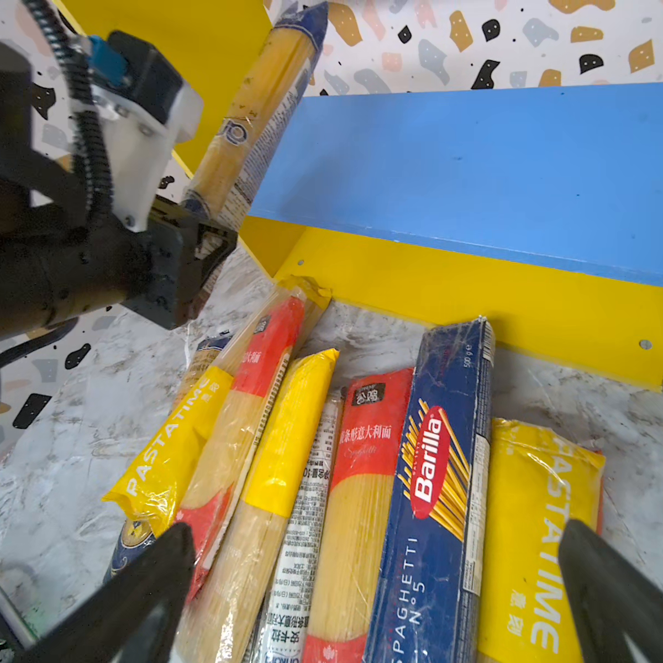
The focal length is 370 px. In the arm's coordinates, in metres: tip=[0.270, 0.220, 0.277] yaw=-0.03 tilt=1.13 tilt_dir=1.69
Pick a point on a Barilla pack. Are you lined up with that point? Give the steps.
Barilla pack: at (424, 617)
Going straight down, the gripper lands at: (462, 588)
Offset right in the image ≈ -0.025 m
Offset up in the image ≈ -0.013 m
Image right, in the arm's axes = (cos(yaw), sin(yaw)) = (cos(-0.03), sin(-0.03)) = (1.000, -0.030)
Image up, in the arm's axes = (-sin(yaw), cos(yaw)) = (0.030, 1.000)
Move = offset right × image right + offset up × image up = -0.025 × (1.000, -0.030) + (-0.013) × (0.030, 1.000) = (-0.025, -0.012) m
New position = tip + move = (0.270, 0.220) + (-0.025, -0.012) = (0.245, 0.208) m
Distance to move = √((-0.025)² + (-0.012)²) = 0.028 m
Lined up (within 0.02 m)? 0.028 ≥ 0.02, so no
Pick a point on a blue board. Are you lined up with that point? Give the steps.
Blue board: at (604, 180)
Going straight down, the gripper lands at: (462, 588)
Offset right in the image ≈ 0.151 m
Offset up in the image ≈ 0.236 m
Image right, in the arm's axes = (cos(yaw), sin(yaw)) = (cos(-0.03), sin(-0.03)) = (1.000, -0.030)
Image up, in the arm's axes = (-sin(yaw), cos(yaw)) = (0.030, 1.000)
Move = offset right × image right + offset up × image up = 0.151 × (1.000, -0.030) + 0.236 × (0.030, 1.000) = (0.158, 0.231) m
New position = tip + move = (0.270, 0.220) + (0.158, 0.231) = (0.428, 0.451) m
Distance to move = √(0.158² + 0.231²) = 0.280 m
Lined up (within 0.02 m)? 0.280 ≥ 0.02, so no
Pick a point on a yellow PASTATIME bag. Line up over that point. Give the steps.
Yellow PASTATIME bag: at (546, 477)
Going straight down, the gripper lands at: (462, 588)
Offset right in the image ≈ 0.067 m
Offset up in the image ≈ 0.064 m
Image right, in the arm's axes = (cos(yaw), sin(yaw)) = (cos(-0.03), sin(-0.03)) = (1.000, -0.030)
Image up, in the arm's axes = (-sin(yaw), cos(yaw)) = (0.030, 1.000)
Move = offset right × image right + offset up × image up = 0.067 × (1.000, -0.030) + 0.064 × (0.030, 1.000) = (0.069, 0.062) m
New position = tip + move = (0.270, 0.220) + (0.069, 0.062) = (0.339, 0.282) m
Distance to move = √(0.069² + 0.062²) = 0.093 m
Lined up before the move (within 0.02 m)? 0.093 ≥ 0.02, so no
